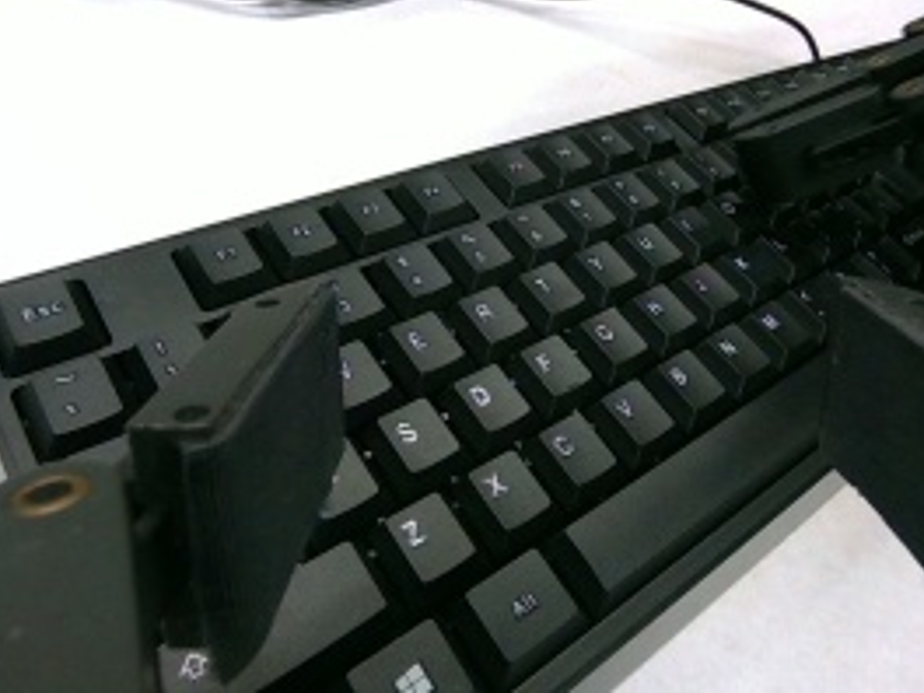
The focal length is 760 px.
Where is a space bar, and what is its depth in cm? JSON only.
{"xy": [614, 547], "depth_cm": 15.1}
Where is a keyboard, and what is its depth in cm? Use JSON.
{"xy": [582, 299], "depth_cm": 19.2}
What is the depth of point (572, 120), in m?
0.287
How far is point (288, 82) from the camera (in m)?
0.261
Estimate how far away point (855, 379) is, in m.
0.092
